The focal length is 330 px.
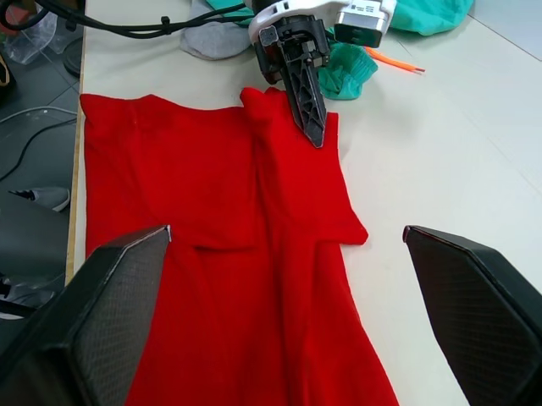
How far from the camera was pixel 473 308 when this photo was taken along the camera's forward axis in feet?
0.229

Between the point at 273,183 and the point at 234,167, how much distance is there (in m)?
0.037

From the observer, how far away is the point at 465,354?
2.85 inches

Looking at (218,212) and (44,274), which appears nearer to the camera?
(218,212)

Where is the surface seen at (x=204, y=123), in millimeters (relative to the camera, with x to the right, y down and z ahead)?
(-59, -68, 295)

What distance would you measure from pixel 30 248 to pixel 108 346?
1.381 feet

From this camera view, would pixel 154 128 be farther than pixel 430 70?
No

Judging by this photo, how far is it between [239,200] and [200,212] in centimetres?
3.0

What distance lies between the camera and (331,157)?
290 mm

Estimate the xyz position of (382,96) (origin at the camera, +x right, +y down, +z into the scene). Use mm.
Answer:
(124, -116, 368)

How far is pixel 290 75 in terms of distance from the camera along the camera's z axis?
285 millimetres

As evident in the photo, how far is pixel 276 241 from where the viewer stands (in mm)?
231

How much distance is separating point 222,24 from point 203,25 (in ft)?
0.072

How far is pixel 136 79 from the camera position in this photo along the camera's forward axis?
0.330 m

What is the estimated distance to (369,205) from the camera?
0.885 ft

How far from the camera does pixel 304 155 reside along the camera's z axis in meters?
0.281

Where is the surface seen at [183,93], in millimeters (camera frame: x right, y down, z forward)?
(-86, -105, 327)

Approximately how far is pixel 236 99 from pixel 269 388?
10.17 inches

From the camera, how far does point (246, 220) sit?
23.9 centimetres

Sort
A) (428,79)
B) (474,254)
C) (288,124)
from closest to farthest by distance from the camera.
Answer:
1. (474,254)
2. (288,124)
3. (428,79)

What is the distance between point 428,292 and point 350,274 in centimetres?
14.3

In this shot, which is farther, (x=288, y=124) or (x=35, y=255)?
(x=35, y=255)

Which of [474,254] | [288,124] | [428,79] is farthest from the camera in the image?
[428,79]
